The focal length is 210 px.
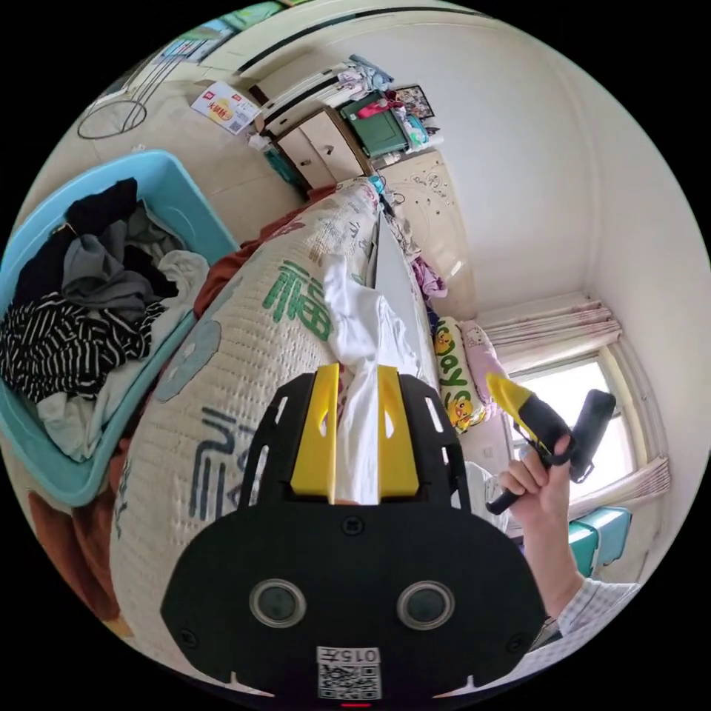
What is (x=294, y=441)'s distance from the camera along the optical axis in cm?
7.5

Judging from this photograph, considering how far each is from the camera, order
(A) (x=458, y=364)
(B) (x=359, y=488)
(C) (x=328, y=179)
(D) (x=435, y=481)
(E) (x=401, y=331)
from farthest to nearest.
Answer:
1. (A) (x=458, y=364)
2. (C) (x=328, y=179)
3. (E) (x=401, y=331)
4. (B) (x=359, y=488)
5. (D) (x=435, y=481)

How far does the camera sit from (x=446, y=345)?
217.3 centimetres

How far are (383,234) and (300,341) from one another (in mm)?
1016

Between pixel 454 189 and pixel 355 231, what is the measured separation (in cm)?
213.6

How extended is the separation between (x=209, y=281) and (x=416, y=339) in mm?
943

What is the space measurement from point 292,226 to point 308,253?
0.146m

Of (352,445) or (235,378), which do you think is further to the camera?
(352,445)

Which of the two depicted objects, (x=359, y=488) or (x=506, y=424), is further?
(x=506, y=424)

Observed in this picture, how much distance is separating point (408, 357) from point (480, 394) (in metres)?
1.494

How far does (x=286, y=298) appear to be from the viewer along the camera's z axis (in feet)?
0.913

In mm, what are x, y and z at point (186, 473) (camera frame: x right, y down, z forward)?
(-140, 91, 120)

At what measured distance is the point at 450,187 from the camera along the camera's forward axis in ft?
5.576

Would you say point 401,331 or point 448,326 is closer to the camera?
point 401,331

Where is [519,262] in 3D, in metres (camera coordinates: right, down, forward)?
(2.359, -1.454, 2.277)

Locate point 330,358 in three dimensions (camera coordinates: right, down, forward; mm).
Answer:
(-42, -7, 322)

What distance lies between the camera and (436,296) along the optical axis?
95.33 inches

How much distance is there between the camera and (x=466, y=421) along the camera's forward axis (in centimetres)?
183.7

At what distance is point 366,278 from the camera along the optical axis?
1.982 ft

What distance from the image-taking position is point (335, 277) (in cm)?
36.3

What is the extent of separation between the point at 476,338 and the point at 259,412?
7.810 feet

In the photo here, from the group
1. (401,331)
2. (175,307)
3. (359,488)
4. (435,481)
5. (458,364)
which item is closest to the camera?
(435,481)

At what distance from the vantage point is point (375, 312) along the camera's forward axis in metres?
0.499
